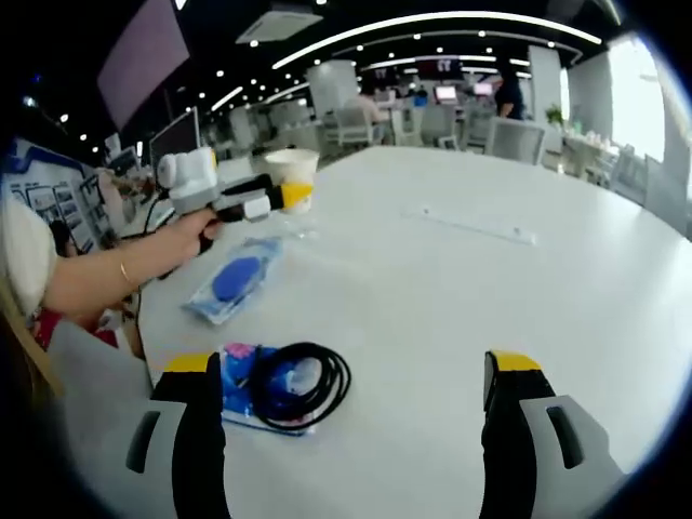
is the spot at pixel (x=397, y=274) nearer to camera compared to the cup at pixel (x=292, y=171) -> No.
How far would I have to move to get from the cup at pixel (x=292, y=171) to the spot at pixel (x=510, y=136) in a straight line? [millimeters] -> ~1396 mm.
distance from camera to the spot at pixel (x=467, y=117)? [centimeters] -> ~208 cm.
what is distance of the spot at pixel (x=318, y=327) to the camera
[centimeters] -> ~28 cm.
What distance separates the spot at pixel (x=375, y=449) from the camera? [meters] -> ~0.15 m.
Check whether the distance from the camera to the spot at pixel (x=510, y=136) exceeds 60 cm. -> Yes.
